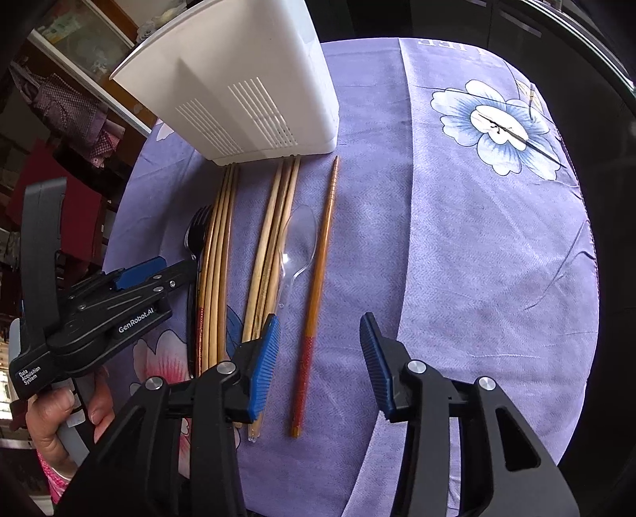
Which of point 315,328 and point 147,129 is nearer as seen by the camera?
point 315,328

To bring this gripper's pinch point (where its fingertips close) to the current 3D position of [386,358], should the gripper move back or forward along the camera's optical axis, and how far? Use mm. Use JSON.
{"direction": "back", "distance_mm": 46}

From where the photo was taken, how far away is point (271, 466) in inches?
5.96

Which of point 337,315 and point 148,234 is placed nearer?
point 337,315

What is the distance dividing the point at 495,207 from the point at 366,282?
12.1 centimetres

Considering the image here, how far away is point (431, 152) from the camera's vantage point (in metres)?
0.18

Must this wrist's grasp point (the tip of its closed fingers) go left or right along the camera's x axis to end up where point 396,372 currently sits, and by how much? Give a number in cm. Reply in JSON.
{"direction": "right", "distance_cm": 2.7}

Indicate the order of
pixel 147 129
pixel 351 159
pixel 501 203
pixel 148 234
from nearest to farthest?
1. pixel 501 203
2. pixel 351 159
3. pixel 148 234
4. pixel 147 129

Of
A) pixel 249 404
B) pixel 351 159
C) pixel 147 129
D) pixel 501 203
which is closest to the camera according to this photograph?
pixel 249 404

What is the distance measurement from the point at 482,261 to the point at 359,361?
114mm

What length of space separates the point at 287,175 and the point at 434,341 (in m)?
0.18

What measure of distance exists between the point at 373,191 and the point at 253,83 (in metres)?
0.12

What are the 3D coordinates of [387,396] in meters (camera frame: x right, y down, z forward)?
(0.023, 0.043, 0.067)

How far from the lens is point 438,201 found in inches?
6.58

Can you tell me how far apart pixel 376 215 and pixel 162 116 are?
19.8 cm

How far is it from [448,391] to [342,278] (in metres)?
0.12

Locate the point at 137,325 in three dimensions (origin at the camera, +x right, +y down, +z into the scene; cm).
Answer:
(-11.2, 4.0, 12.0)

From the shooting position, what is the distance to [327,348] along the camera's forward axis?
16.5 centimetres

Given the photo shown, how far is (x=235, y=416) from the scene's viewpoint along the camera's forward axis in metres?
0.06

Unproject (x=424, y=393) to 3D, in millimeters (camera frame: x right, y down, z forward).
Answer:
(33, 40, 62)

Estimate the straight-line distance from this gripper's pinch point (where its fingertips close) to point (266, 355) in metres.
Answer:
0.04

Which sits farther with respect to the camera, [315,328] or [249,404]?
[315,328]

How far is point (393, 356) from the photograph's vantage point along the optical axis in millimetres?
84

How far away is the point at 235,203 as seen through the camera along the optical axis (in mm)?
219

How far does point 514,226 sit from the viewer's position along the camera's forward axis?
0.14 meters

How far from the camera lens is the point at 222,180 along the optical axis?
228mm

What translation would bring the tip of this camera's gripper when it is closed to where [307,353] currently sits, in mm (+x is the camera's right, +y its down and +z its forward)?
(-7, 27, 36)
